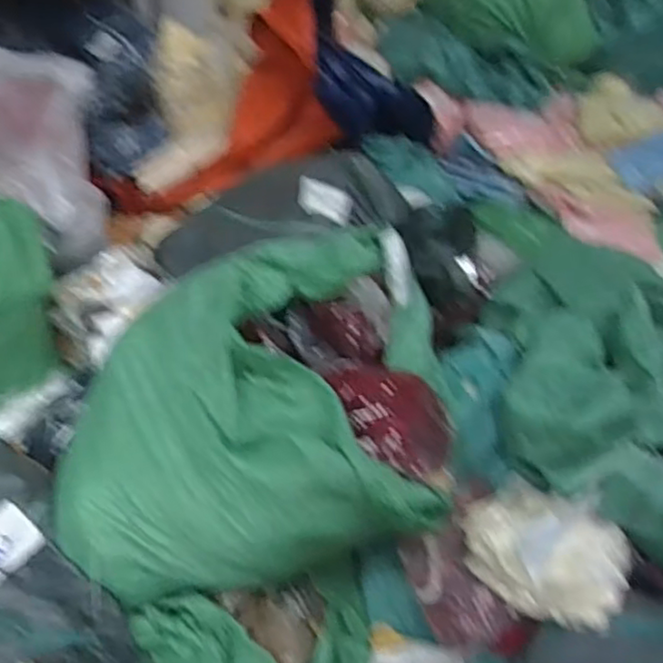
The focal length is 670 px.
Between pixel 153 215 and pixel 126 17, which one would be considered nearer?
pixel 153 215

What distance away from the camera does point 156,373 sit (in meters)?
1.23

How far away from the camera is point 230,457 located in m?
1.12

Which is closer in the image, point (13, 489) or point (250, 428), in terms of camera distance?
point (250, 428)

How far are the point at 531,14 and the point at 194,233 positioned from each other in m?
1.66

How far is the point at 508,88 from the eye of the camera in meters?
2.50

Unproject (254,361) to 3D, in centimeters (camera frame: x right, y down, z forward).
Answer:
(-12.9, 5.1, 111.6)

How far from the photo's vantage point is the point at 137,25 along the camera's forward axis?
2.51 metres

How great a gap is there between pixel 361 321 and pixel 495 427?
1.145ft

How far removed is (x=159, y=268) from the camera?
1916 mm

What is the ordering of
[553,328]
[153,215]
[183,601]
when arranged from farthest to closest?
[153,215] > [553,328] > [183,601]

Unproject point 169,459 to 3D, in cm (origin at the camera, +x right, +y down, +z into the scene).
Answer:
(-28.6, 22.5, 117.5)

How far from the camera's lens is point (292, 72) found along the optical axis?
211.6 cm

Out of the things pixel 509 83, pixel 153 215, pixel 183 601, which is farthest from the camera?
pixel 509 83

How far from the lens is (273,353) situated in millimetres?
1121

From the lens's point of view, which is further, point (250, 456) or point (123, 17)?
point (123, 17)

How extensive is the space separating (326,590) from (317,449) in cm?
36.5

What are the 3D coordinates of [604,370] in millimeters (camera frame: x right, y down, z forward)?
(548, 78, 1338)

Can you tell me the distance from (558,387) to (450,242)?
1.877 ft

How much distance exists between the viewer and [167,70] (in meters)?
2.45

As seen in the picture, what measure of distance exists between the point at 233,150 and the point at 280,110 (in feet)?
0.66

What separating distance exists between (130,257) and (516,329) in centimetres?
113.1

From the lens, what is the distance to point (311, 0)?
202.6cm
